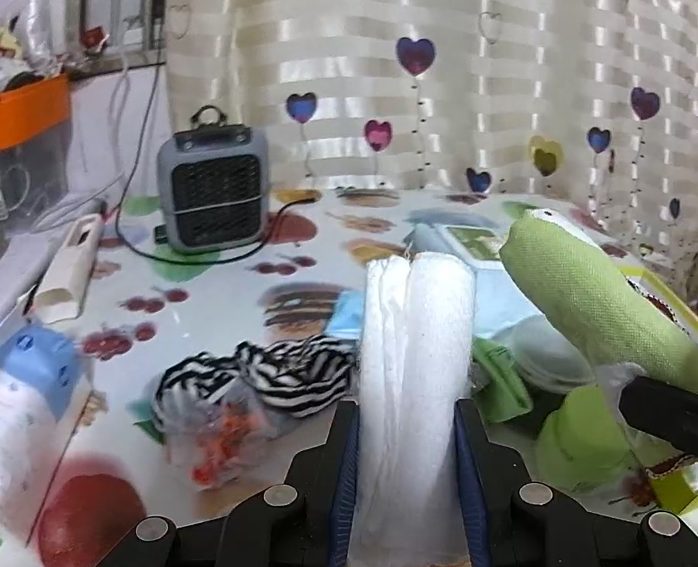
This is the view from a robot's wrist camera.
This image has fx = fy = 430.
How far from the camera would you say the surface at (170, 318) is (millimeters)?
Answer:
Estimated at 364 mm.
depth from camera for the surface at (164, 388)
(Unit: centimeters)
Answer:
25.9 cm or so.
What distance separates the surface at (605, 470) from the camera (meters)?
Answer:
That's 0.196 m.
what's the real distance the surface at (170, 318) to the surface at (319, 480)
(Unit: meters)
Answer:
My estimate is 0.319 m.
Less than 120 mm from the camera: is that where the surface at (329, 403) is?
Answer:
No
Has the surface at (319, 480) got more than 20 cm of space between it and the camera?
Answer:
No
